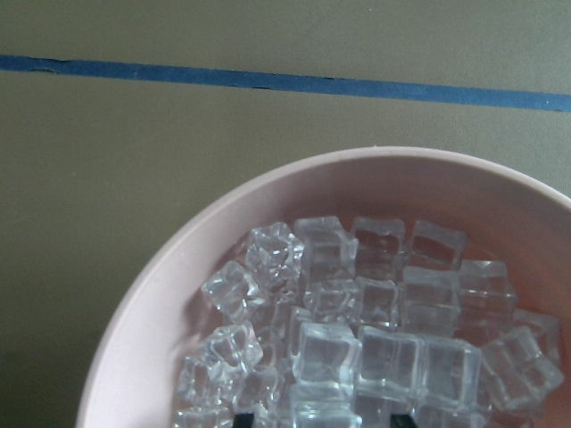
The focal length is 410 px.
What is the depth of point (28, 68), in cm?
25.2
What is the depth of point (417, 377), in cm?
16.5
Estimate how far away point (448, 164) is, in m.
0.138
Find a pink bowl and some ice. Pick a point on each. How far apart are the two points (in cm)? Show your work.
Pink bowl: pixel (512, 216), depth ≈ 15.3 cm
Ice: pixel (437, 245), depth ≈ 18.3 cm
Difference in the image plane ≈ 2.1 cm
Depth difference = 18.3 − 15.3 = 3.0 cm
Distance = √(difference in the image plane² + depth difference²) = √(2.1² + 3.0²) = 3.7 cm
